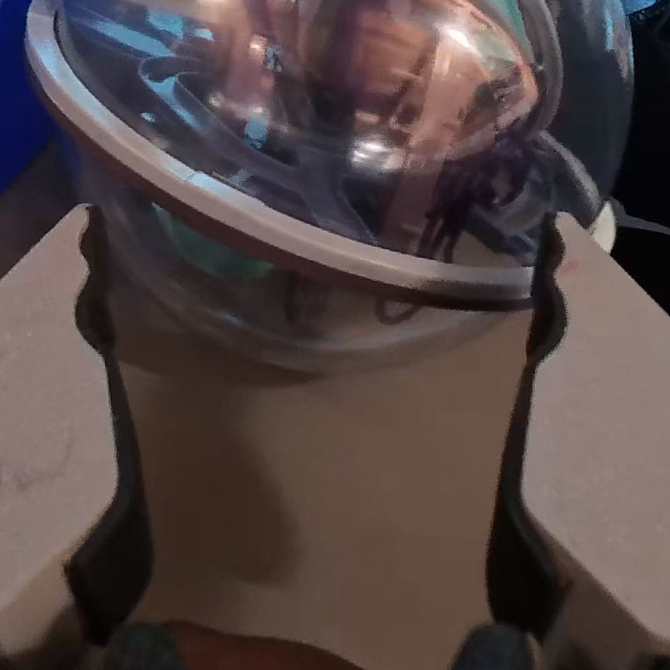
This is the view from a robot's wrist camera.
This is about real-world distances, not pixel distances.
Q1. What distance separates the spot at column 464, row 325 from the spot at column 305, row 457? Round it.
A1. 3 in

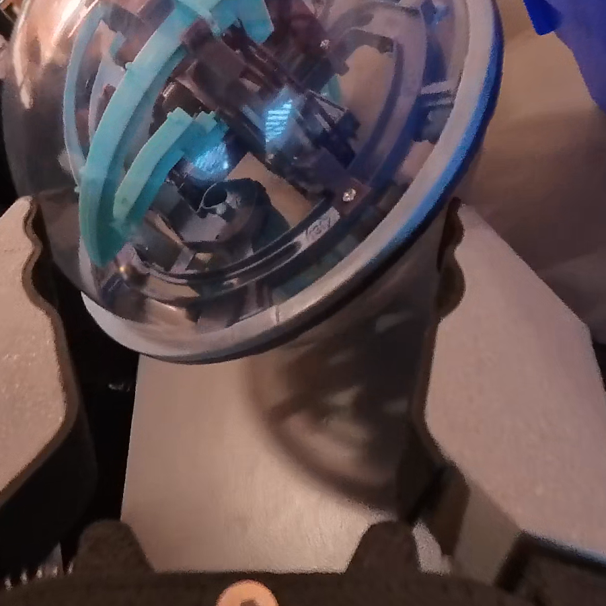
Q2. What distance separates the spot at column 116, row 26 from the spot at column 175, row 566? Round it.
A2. 7 in

